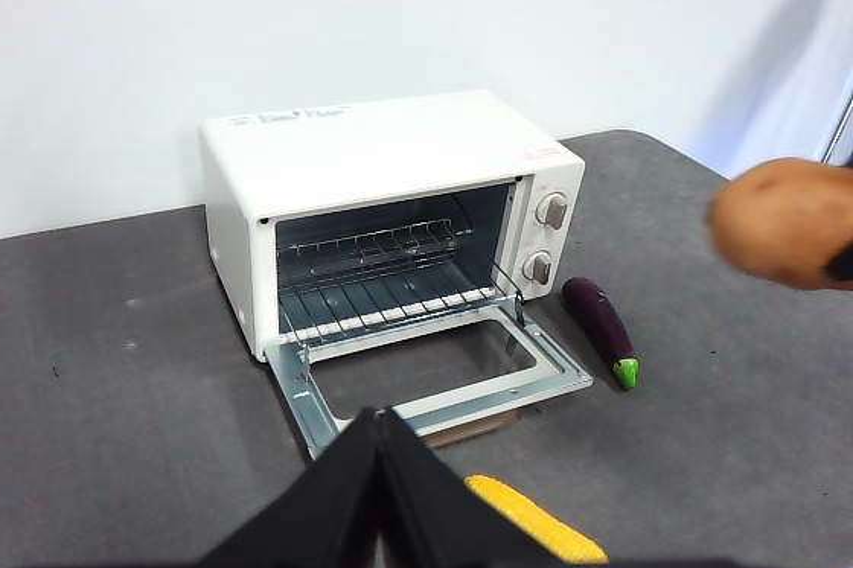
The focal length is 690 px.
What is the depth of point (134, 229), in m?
0.92
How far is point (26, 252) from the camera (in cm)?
86.1
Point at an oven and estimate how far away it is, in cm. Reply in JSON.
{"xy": [387, 235], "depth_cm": 85.7}
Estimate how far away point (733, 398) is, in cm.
74.0
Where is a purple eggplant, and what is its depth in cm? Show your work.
Pixel: (587, 303)
Edges: (591, 340), (621, 319)
Size in the image = sqrt((621 - 591)**2 + (340 - 319)**2) = 37 px
Physical size ~ 4.0 cm
Distance from the camera = focal length * physical size / size in the image = 690 * 4.0 / 37 = 74.6 cm
